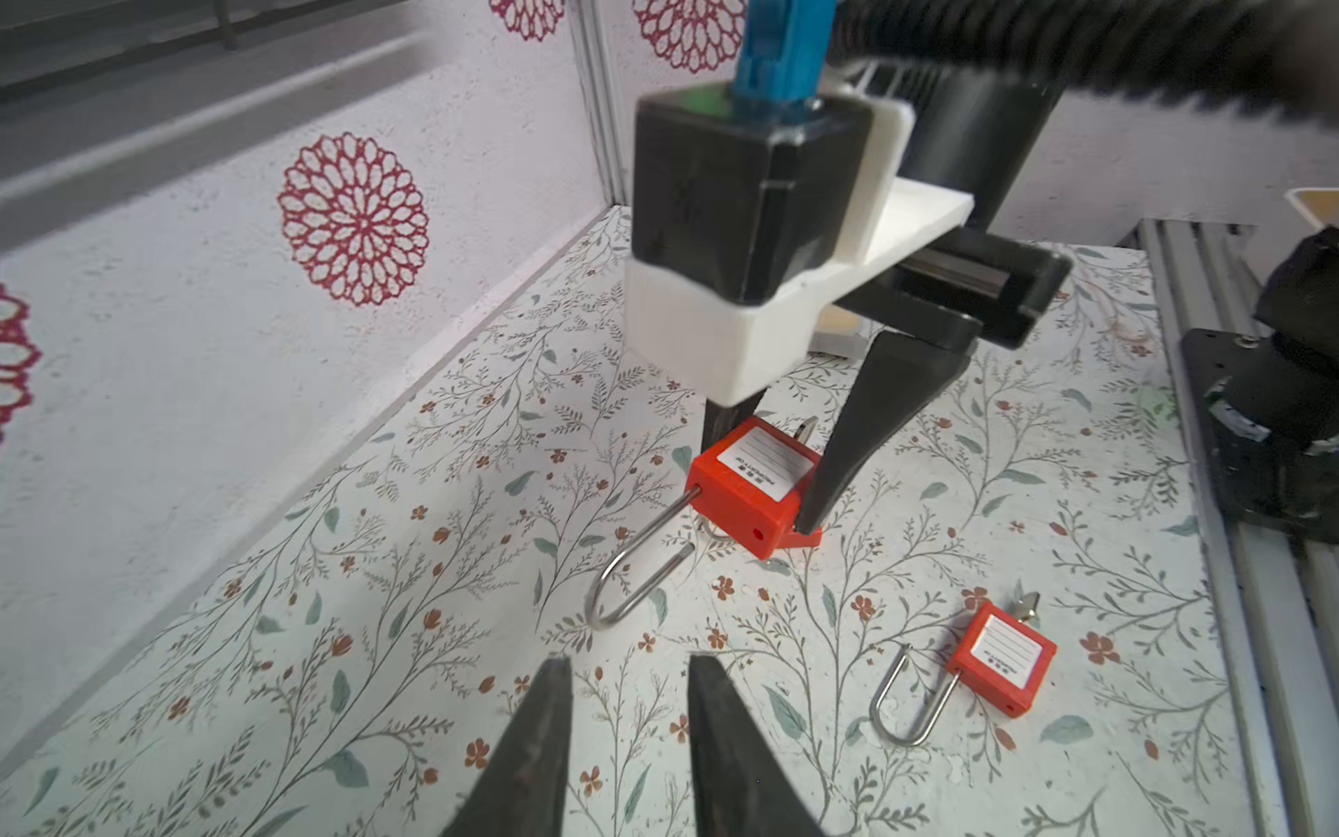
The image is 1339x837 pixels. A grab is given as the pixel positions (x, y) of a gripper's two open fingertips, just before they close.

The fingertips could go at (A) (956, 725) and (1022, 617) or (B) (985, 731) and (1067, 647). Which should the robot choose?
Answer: B

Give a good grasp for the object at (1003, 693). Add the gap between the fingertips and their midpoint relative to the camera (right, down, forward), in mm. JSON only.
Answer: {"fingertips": [[931, 642], [1043, 731]], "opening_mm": 61, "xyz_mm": [213, 151, 280]}

